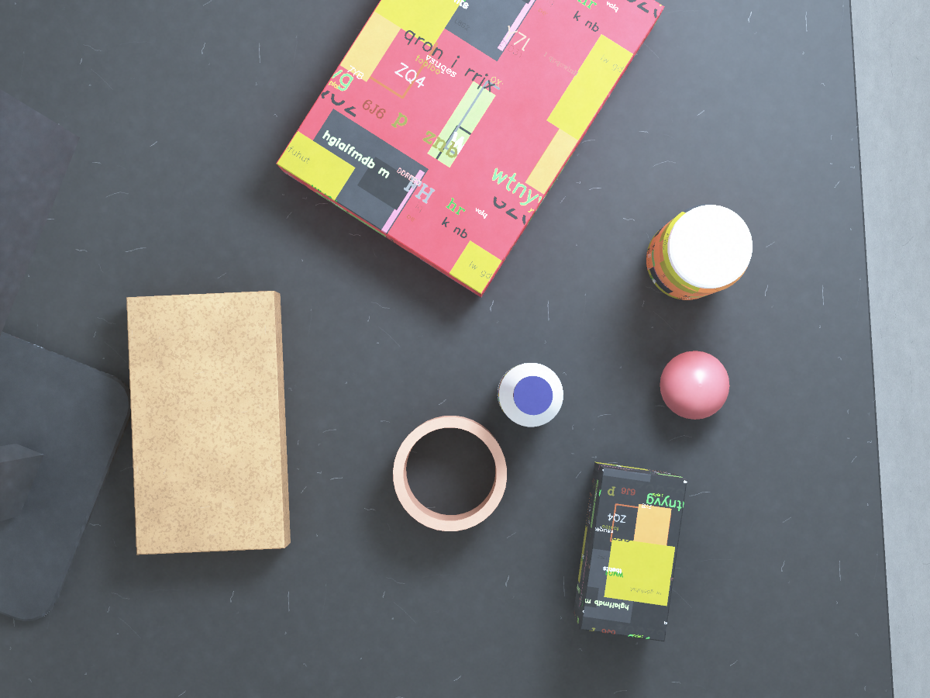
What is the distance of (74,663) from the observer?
1185mm

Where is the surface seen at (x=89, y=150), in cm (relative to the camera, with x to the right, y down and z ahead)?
(-32.0, -16.9, 119.4)

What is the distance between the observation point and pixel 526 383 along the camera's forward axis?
41.97 inches

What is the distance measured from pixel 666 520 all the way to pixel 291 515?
0.32 metres

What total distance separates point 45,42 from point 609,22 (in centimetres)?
48.0

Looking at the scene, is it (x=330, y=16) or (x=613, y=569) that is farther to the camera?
(x=330, y=16)

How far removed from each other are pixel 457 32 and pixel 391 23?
5.4cm

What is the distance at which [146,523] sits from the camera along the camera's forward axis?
114.7cm

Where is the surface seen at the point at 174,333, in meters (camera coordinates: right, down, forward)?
(-0.239, -0.013, 1.150)

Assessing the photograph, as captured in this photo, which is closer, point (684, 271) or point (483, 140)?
point (684, 271)

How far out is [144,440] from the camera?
114.9cm

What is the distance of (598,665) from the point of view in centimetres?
118.2

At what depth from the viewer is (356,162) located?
113.9 cm

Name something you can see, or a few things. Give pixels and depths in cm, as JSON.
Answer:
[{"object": "ball", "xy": [694, 385], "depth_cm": 113.0}, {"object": "box", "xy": [208, 423], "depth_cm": 114.9}]

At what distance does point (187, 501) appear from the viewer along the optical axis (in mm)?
1148

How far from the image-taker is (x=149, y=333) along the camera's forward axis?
1.15 meters

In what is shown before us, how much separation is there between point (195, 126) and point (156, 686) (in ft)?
1.56
